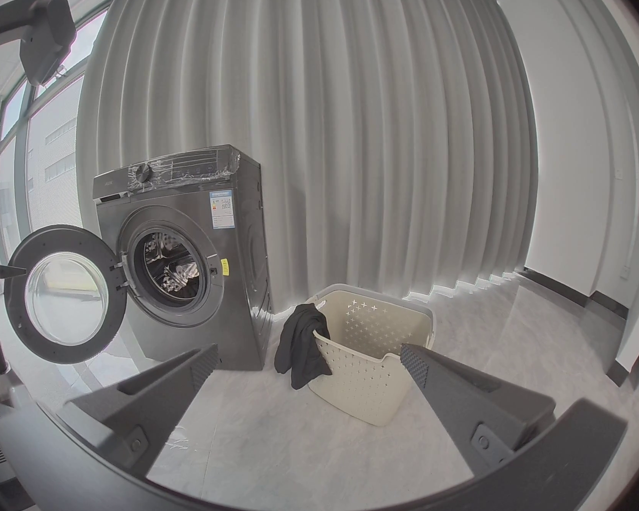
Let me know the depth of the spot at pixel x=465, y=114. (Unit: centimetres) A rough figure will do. Around 89 centimetres.
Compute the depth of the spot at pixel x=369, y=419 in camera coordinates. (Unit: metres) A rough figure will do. The camera is 0.51 metres from the spot at pixel x=369, y=419.
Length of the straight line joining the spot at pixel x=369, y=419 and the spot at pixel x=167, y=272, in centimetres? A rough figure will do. It's about 108 centimetres.
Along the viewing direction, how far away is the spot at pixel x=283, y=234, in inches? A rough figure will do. Approximately 40 inches.
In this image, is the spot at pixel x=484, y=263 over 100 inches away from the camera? No
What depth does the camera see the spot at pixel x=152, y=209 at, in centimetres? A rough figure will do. About 50 centimetres.
